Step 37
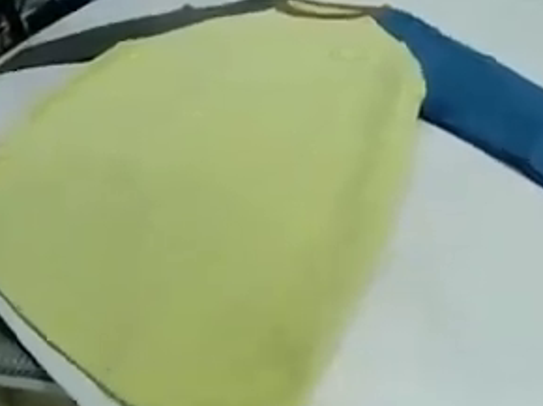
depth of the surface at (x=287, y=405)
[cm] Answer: 13.1 centimetres
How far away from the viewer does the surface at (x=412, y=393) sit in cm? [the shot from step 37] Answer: 12.9 centimetres
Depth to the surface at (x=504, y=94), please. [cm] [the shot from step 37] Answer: 26.5 centimetres
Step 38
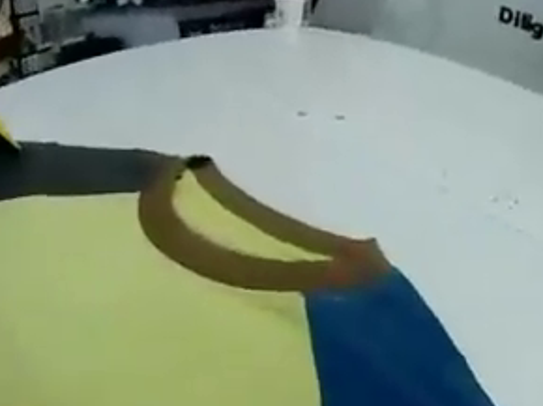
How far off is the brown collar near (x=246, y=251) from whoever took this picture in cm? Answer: 18.1 centimetres
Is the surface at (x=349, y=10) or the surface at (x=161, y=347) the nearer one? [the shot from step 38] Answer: the surface at (x=161, y=347)
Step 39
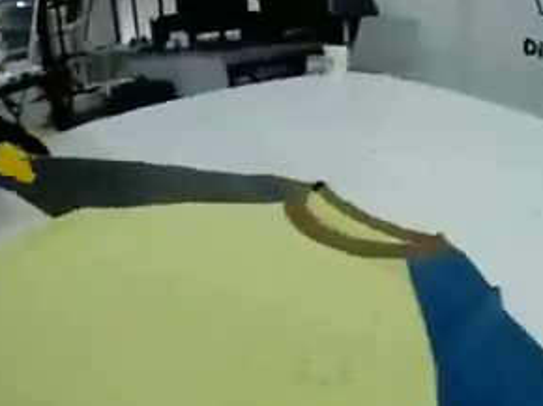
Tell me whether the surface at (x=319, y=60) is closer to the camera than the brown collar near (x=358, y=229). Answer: no
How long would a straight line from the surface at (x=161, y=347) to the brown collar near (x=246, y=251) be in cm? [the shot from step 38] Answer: 6.2 centimetres
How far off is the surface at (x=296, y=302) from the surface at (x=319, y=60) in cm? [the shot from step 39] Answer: 237.7 centimetres
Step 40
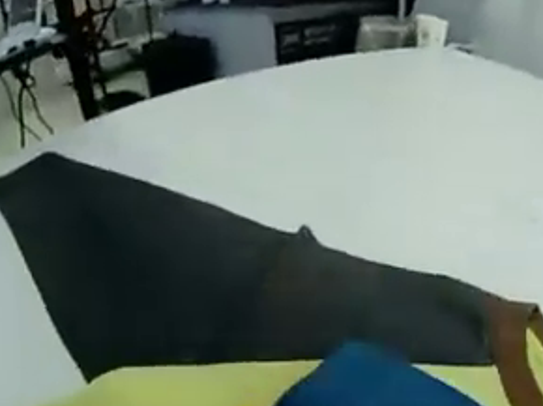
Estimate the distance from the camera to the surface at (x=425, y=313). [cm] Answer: 18.4 centimetres
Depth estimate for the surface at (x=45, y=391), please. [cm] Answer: 15.2 centimetres
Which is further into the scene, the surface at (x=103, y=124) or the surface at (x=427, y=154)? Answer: the surface at (x=103, y=124)
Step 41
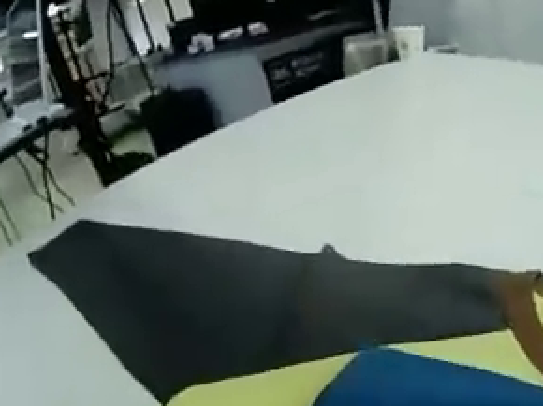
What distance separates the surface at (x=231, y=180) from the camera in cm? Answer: 43.1 centimetres
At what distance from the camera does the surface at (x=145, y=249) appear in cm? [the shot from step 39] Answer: 28.0 centimetres
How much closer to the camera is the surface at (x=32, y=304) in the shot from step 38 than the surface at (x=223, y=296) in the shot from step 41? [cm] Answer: 11.0 centimetres
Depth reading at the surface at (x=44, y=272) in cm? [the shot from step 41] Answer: 35.6 centimetres
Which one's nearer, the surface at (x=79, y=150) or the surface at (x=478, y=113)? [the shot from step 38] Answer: the surface at (x=79, y=150)
